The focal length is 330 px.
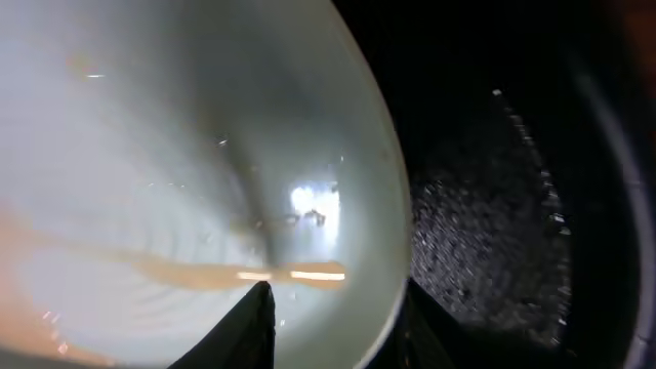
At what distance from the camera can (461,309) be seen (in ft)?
0.39

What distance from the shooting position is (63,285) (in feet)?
0.47

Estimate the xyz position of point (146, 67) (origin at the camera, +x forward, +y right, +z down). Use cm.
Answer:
(10.4, -5.7, -3.7)

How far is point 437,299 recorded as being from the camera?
11.8cm

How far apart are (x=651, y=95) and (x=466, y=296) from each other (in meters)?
0.08

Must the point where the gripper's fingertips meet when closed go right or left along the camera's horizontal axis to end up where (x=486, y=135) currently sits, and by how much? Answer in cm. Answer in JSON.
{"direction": "right", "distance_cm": 4.3}

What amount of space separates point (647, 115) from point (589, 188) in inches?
0.87

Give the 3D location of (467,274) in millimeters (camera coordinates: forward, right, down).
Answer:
(111, 48, 31)

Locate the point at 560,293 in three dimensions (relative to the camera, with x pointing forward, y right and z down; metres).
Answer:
(0.113, 0.080, 0.038)

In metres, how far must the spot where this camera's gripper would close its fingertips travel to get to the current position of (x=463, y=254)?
0.05

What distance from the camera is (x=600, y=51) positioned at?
0.251 feet

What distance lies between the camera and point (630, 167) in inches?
3.51

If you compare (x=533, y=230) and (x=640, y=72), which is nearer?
(x=640, y=72)

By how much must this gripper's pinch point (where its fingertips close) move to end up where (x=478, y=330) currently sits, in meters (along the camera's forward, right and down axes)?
(0.030, 0.058, 0.021)

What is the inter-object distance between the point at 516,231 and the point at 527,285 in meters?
0.03

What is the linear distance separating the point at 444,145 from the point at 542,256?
5.3 centimetres

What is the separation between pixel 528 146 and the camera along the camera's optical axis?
8.8 cm

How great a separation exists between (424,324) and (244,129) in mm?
79

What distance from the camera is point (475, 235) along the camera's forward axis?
0.10 m

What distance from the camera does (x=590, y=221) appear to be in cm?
9.9

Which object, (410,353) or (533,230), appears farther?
(533,230)

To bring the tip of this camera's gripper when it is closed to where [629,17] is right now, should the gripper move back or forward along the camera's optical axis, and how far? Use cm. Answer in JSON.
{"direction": "back", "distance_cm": 2.2}

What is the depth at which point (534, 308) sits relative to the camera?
4.59 inches

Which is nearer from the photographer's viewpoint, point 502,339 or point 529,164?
point 529,164
